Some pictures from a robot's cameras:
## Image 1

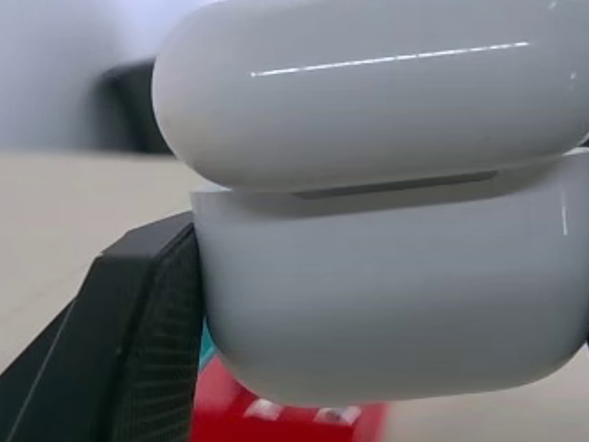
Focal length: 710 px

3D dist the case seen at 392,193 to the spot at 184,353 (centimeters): 3
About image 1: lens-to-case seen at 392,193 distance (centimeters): 9
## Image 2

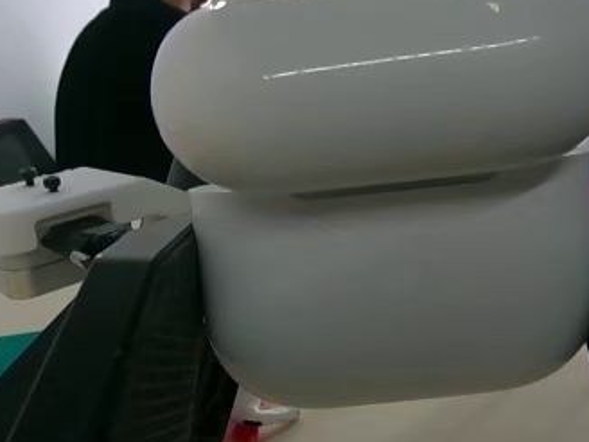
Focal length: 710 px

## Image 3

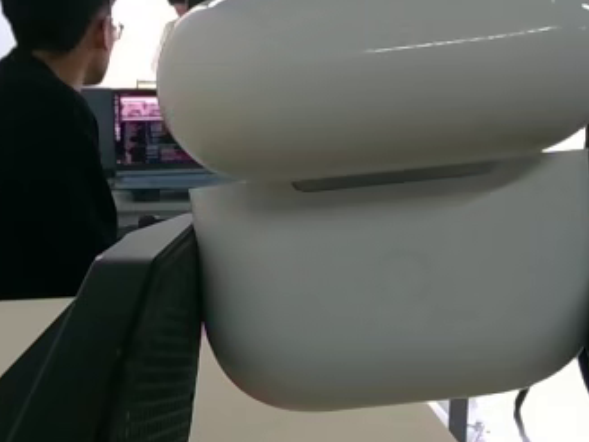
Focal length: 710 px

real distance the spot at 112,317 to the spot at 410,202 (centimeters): 4
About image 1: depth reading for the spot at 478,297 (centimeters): 8
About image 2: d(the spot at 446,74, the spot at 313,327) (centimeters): 3
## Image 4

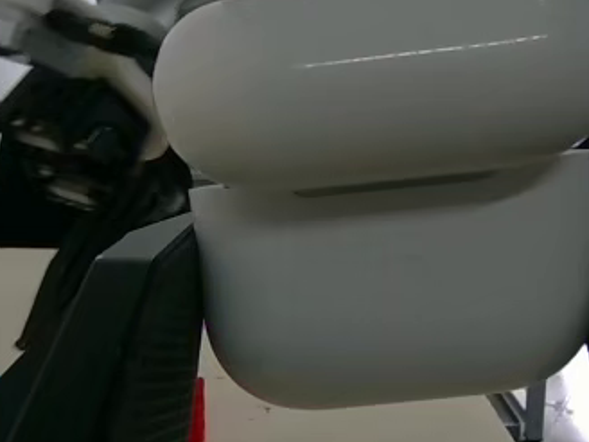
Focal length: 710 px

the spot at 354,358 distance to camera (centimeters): 9
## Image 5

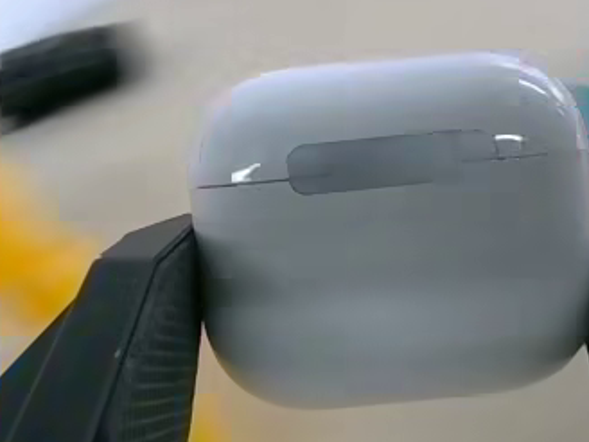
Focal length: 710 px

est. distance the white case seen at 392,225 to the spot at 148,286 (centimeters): 3
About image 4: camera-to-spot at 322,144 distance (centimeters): 8
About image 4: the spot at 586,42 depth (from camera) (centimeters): 7
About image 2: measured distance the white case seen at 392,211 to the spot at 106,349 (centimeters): 4
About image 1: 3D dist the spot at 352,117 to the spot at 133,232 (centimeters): 3
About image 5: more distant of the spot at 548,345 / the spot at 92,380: spot at 548,345
